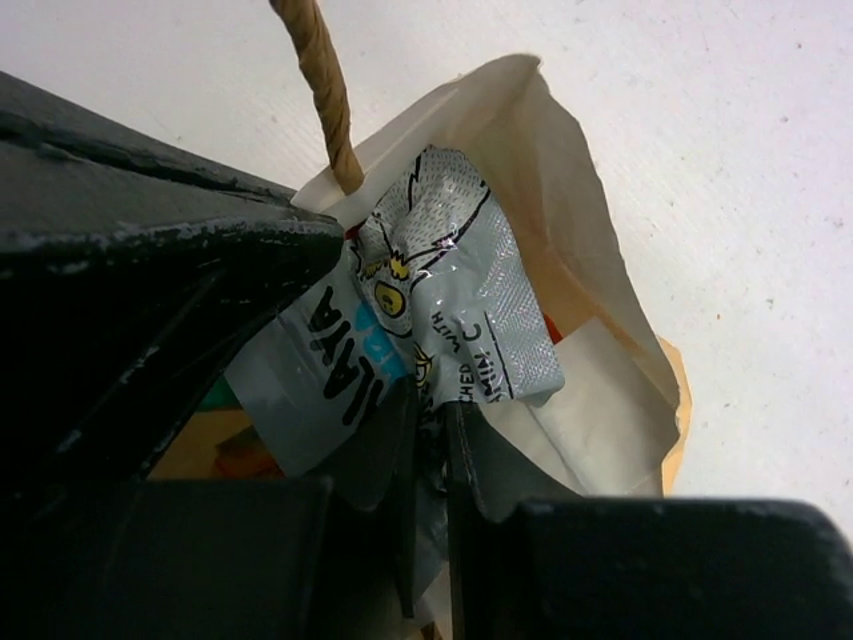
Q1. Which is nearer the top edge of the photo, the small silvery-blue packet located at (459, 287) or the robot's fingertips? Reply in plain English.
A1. The small silvery-blue packet located at (459, 287) is closer to the top edge than the robot's fingertips.

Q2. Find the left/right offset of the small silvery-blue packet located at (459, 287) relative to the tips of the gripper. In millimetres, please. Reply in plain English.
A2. 6 mm to the right, roughly.

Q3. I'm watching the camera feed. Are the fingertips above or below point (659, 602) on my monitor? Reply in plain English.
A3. The fingertips appear above point (659, 602) in the shot.

